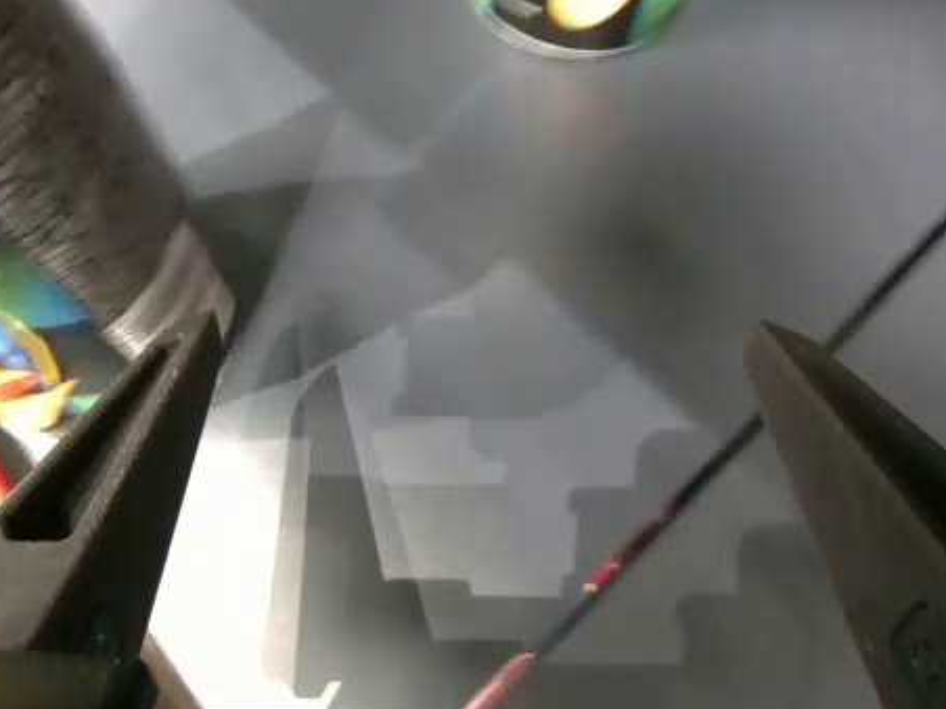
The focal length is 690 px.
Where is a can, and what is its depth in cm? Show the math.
Position in the image: (564, 19)
Edges: (488, 19), (668, 19)
Span in pixels = 668 - 488 = 180 px
True span ~ 5.6 cm
Depth = focal length * true span / span in pixels = 690 * 5.6 / 180 = 21.5 cm
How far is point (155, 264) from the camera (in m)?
0.141
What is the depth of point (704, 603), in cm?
15.5
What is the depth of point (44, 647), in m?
0.064
